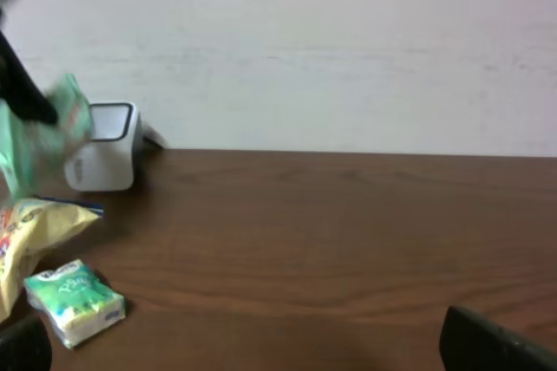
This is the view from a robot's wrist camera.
1. gripper pushed 20cm where it points... still short of the small green tissue pack at (34, 145)?
yes
2. Given the gripper's current pointing direction, how far ahead of the fingertips is the pale green pack at (79, 303), in centimeters? Round it.
16
3. State the lateral offset of the small green tissue pack at (34, 145) with respect to the gripper tips. Give it in centimeters. Round it.
17 left
4. Is it a move to the right to line the TCP up with the pale green pack at (79, 303)?
no
